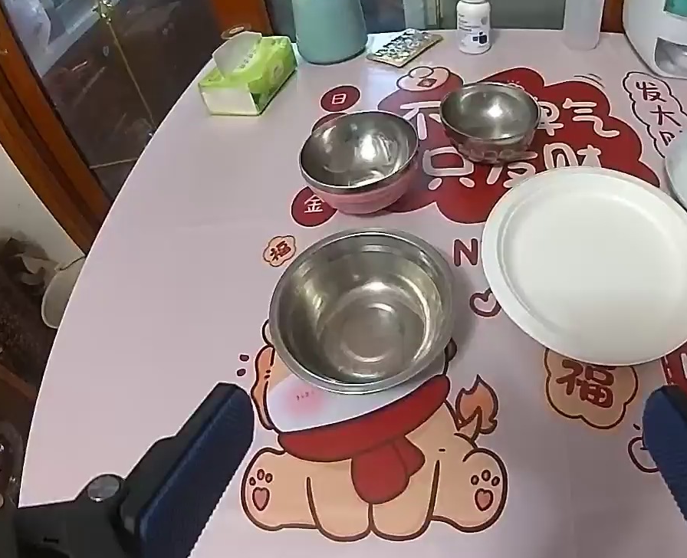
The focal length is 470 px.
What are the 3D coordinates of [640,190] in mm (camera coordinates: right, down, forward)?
(306, -92, 414)

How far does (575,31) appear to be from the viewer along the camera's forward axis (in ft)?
1.956

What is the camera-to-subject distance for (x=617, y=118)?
0.507 metres

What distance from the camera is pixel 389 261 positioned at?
16.32 inches

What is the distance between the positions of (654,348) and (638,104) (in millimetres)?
376

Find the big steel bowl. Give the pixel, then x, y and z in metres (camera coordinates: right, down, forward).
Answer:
[363, 312], at (0.017, 0.030, 0.425)

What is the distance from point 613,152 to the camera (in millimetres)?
474

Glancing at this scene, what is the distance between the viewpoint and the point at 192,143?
64.5cm

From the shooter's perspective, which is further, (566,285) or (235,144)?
(235,144)

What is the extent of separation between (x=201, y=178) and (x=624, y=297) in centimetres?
51.4

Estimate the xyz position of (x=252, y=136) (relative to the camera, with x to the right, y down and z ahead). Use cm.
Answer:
(-13.0, -19.3, 62.2)

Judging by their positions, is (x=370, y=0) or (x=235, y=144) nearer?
(x=235, y=144)

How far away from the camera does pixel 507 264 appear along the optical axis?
41.7 centimetres

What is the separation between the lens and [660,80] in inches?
21.26

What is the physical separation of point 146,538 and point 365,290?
0.368 meters

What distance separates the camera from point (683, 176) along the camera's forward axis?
0.422m

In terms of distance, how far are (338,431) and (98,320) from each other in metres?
0.316

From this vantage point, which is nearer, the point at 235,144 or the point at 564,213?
the point at 564,213
